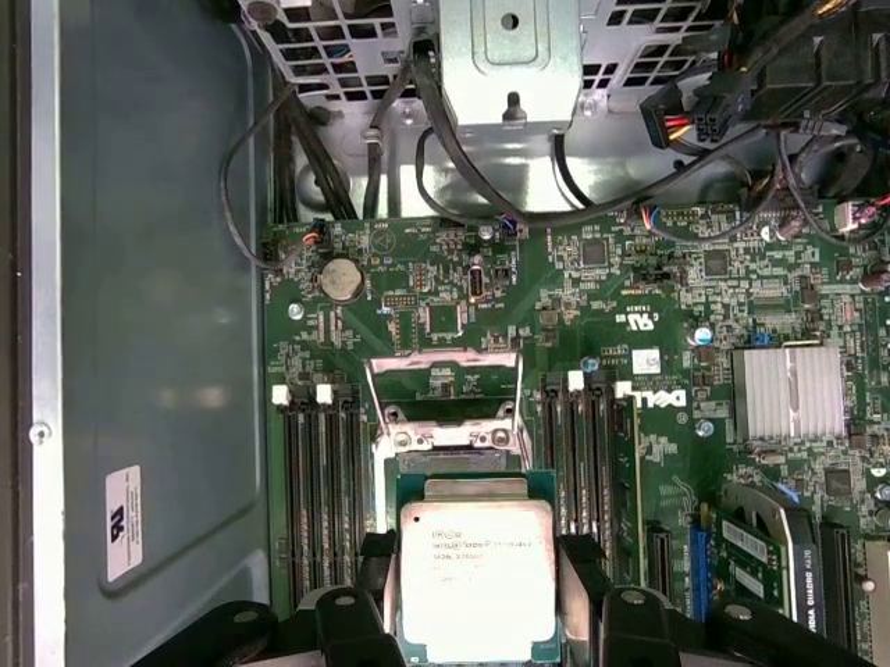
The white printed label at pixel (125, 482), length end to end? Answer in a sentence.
It comes to about 0.030 m.

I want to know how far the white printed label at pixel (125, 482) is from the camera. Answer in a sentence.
The camera is 0.162 m from the white printed label at pixel (125, 482).

